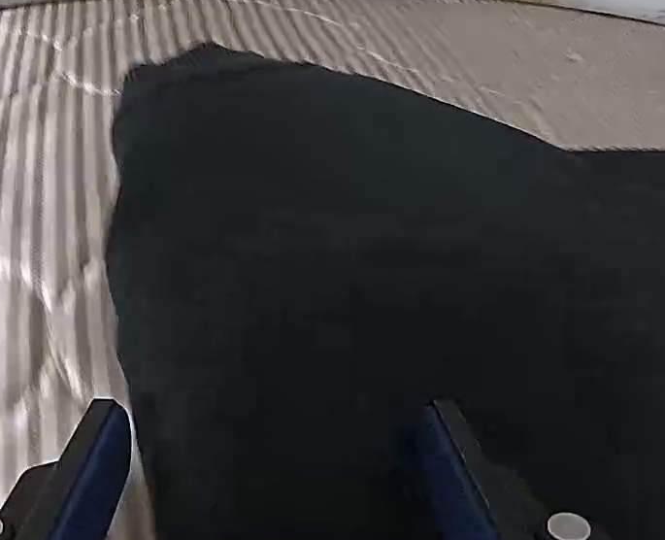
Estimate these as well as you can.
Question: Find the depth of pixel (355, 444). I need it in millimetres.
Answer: 123 mm

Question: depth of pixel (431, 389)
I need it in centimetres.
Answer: 13.6 cm

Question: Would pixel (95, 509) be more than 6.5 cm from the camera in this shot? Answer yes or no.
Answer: yes

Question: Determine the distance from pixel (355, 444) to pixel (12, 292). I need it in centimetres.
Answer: 11.2 cm

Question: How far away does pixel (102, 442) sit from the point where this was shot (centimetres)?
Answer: 9.8 cm

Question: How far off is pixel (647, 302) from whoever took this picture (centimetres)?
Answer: 16.7 cm

